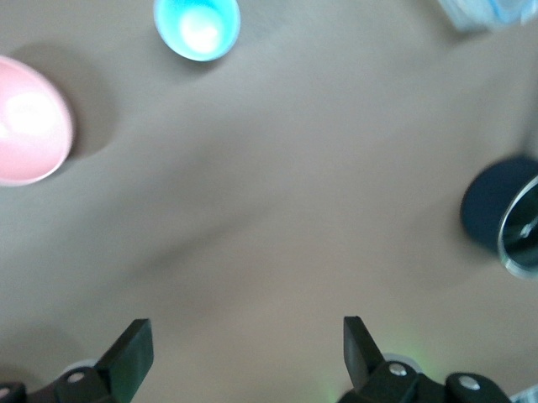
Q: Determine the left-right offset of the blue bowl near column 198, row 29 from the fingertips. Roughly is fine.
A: 0.07 metres left, more or less.
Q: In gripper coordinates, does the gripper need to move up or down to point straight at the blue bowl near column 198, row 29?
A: It's up in the gripper's frame.
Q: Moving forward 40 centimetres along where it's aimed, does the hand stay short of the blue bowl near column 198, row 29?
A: Nope.
